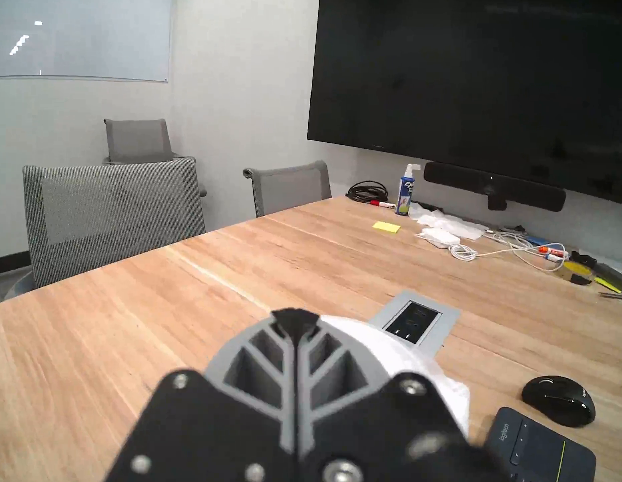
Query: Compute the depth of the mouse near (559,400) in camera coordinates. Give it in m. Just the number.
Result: 0.37
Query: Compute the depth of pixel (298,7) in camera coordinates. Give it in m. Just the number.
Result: 1.46
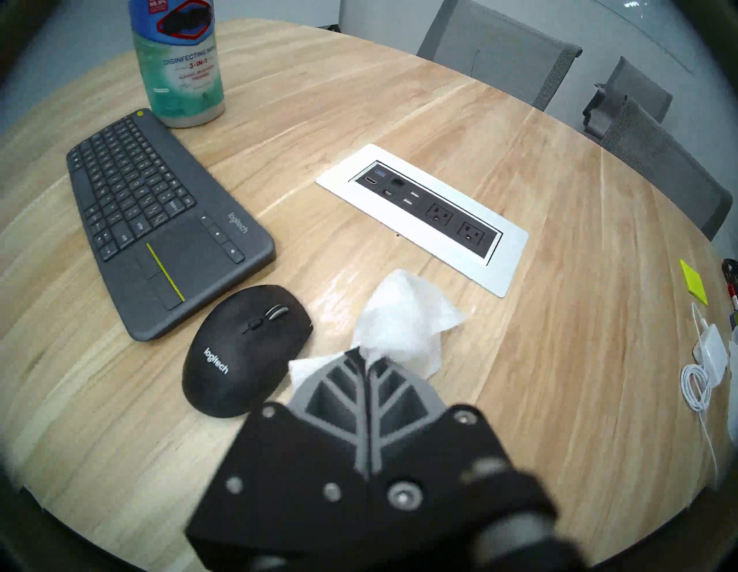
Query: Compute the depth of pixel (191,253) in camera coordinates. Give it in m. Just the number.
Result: 0.23
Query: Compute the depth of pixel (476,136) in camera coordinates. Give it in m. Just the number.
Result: 0.46
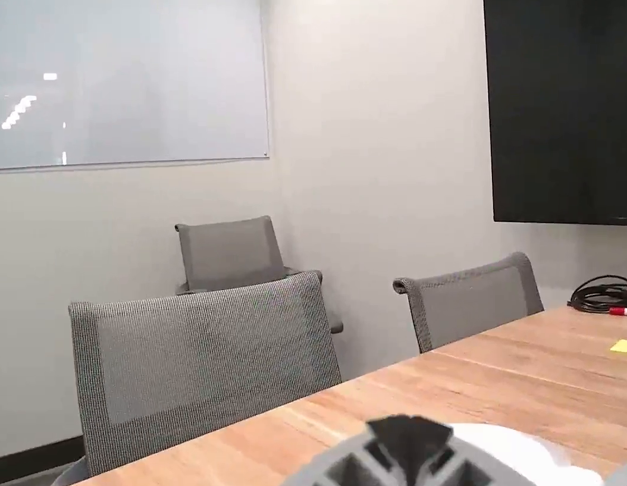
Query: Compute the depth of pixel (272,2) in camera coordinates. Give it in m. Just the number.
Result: 2.69
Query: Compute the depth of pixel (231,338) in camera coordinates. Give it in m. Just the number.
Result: 1.06
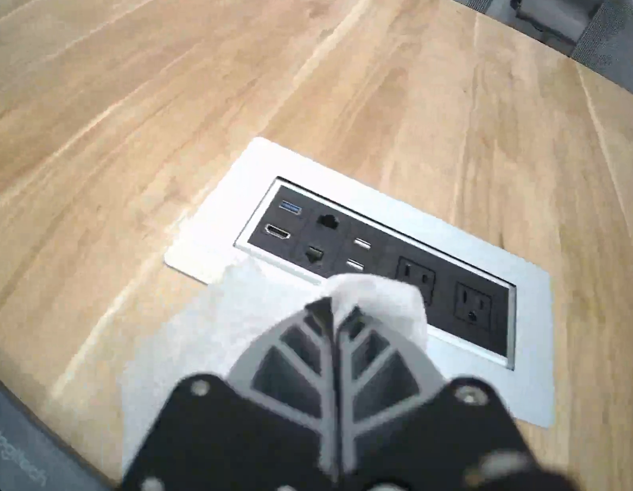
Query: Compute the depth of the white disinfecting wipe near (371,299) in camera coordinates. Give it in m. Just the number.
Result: 0.12
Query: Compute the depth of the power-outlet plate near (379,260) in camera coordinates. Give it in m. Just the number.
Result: 0.25
